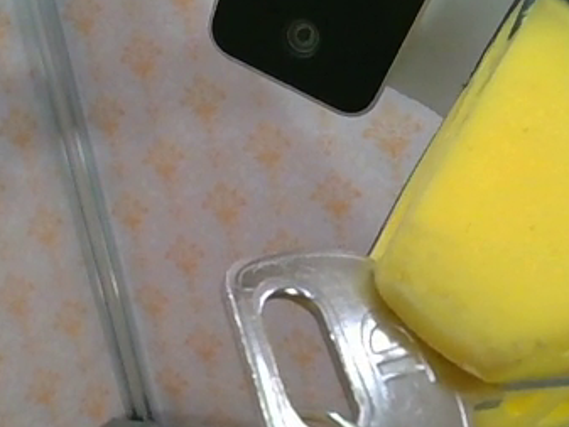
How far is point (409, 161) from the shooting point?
682 millimetres

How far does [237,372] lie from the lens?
85.1 cm

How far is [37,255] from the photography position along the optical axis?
31.75 inches

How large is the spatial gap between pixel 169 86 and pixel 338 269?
743 millimetres

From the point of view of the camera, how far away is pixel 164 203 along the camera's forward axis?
0.826 m

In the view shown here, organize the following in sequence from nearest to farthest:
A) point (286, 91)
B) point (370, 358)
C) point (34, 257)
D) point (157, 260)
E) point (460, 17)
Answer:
point (370, 358), point (460, 17), point (286, 91), point (34, 257), point (157, 260)

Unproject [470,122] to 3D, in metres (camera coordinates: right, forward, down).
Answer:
(0.018, 0.068, -0.009)

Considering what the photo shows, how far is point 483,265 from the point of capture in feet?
0.203

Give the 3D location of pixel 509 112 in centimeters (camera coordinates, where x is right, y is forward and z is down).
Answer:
(2.2, 6.7, -1.0)

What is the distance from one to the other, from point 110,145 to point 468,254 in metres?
0.814

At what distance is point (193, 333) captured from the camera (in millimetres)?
866

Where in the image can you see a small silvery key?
(346, 385)

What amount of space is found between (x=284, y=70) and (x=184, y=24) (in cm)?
63.0

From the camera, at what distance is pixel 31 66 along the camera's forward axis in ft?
2.684

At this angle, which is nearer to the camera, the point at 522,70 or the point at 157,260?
the point at 522,70

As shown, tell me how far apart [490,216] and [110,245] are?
0.847m

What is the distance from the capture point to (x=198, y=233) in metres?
0.817

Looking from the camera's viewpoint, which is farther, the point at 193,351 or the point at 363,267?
the point at 193,351
